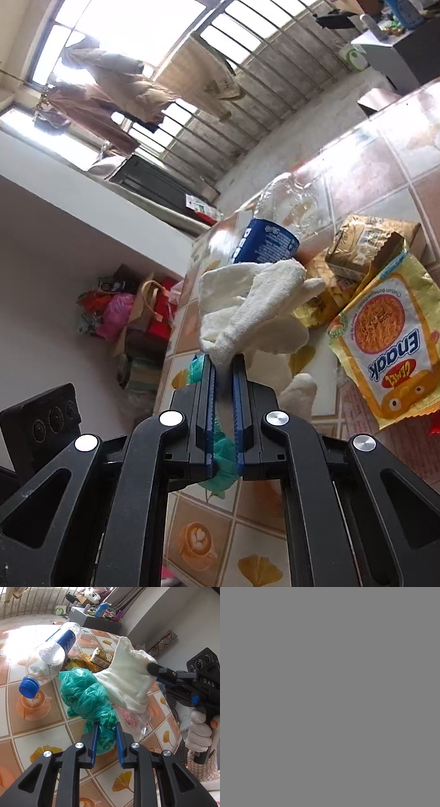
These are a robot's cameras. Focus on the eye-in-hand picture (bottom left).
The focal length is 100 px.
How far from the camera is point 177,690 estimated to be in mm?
169

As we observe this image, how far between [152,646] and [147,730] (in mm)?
1709

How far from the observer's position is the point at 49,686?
0.178 meters

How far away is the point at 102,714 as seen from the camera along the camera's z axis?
111mm

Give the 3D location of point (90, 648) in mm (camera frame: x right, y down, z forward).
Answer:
(-61, -156, 308)

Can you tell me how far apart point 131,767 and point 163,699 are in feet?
1.207

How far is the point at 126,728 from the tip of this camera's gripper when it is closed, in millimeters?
102

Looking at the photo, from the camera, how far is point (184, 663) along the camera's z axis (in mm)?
1243

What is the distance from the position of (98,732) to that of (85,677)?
6.3cm

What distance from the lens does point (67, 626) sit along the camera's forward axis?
199 millimetres

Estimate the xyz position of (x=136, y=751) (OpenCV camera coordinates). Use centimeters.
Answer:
(2.0, 4.1, 7.0)

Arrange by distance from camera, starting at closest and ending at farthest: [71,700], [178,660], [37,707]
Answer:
1. [71,700]
2. [37,707]
3. [178,660]

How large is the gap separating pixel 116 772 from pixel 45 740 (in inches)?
5.34

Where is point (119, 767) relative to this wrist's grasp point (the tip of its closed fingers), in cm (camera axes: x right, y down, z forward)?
(2.5, 9.1, 3.2)

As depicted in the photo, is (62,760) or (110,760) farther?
(110,760)

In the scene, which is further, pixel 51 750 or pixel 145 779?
pixel 51 750

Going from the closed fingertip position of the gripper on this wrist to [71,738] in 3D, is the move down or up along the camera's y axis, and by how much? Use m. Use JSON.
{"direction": "down", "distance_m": 0.028}

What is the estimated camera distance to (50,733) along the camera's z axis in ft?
0.451

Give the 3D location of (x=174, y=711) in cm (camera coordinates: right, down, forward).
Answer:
(107.1, 23.6, 147.3)

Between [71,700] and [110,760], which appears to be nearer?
[71,700]

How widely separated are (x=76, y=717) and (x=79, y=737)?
0.037m

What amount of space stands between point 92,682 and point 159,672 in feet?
0.316

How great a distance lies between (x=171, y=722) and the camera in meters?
0.331

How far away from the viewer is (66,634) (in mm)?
183

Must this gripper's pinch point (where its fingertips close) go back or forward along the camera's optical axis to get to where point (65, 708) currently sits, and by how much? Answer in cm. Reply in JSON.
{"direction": "forward", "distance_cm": 4.3}

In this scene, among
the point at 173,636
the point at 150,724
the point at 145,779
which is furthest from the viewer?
the point at 173,636

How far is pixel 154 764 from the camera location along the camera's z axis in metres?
0.061
